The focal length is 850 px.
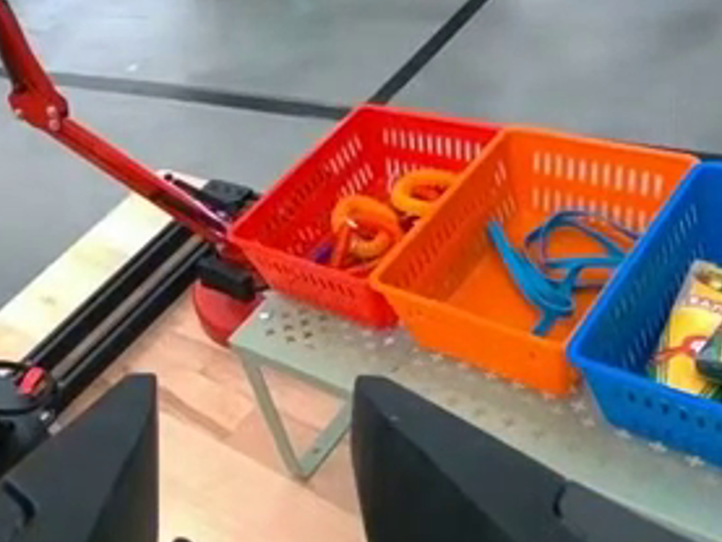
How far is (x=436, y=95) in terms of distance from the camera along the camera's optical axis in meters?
2.690

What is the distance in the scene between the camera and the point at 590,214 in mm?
539

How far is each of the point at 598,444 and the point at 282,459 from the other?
11.35 inches

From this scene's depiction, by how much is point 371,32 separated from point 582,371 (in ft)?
9.362

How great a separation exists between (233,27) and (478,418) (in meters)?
3.233

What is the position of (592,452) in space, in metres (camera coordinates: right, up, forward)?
(0.107, -0.086, 0.432)

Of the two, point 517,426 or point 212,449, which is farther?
point 212,449

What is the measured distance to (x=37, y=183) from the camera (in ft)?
9.346

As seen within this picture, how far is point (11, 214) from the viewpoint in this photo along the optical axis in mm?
2734

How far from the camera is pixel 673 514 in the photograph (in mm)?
402

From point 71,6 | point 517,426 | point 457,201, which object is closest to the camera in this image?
point 517,426

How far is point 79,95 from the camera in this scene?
3.370 metres

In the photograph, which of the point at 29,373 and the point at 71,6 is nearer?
the point at 29,373

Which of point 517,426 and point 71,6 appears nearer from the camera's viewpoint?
point 517,426

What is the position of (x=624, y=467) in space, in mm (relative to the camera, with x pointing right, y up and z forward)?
(119, -91, 423)

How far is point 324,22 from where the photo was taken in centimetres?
327.3

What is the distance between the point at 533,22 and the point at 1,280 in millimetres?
1884

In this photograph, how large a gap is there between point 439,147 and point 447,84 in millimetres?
2195

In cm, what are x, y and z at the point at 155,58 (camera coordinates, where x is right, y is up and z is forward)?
(-85.7, 88.9, 343.1)

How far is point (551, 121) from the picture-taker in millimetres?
2439

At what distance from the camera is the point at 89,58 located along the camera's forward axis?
11.878 ft

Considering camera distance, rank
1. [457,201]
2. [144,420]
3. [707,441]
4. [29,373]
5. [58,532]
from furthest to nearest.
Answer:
[29,373], [457,201], [707,441], [144,420], [58,532]

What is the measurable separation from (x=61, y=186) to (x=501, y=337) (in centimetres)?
262.6
